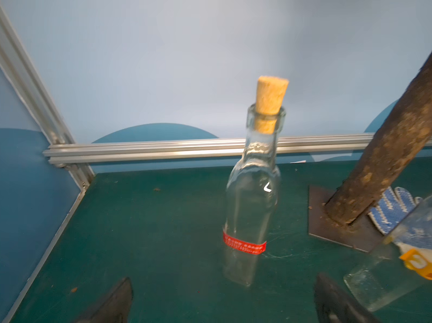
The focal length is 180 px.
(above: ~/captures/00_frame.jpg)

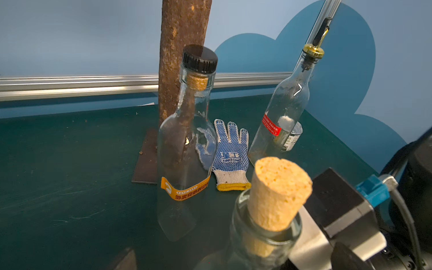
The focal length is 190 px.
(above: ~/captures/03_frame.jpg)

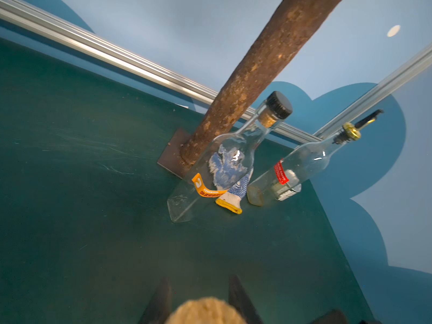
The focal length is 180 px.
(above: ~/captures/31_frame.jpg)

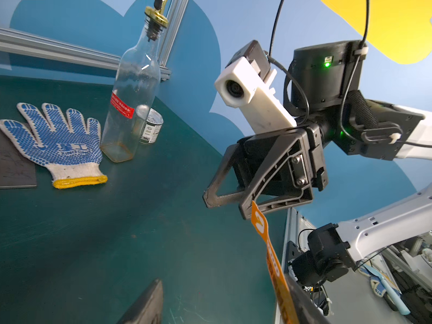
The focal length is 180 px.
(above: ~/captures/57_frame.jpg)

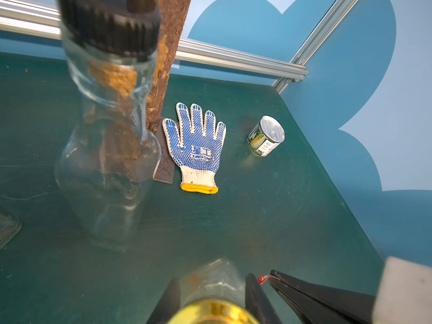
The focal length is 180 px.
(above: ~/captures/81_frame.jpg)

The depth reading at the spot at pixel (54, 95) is 304 mm.
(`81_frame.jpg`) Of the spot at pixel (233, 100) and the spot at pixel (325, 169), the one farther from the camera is the spot at pixel (325, 169).
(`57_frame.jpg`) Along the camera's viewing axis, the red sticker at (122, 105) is 326 mm out.
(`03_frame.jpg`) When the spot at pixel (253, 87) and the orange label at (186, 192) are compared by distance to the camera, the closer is the orange label at (186, 192).
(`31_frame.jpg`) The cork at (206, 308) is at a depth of 69 mm.
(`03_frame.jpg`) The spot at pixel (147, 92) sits 493 mm from the camera.
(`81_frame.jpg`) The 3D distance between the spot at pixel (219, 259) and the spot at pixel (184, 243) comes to 65 mm.
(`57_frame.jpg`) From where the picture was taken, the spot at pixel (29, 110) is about 346 mm away.
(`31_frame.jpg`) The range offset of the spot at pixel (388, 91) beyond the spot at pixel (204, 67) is 142 mm.
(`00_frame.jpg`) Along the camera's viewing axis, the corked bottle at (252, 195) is 172 mm out.
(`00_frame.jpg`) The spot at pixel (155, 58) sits 374 mm from the camera.
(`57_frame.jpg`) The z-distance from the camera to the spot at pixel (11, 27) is 383 mm.
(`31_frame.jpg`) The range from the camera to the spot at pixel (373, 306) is 551 mm.
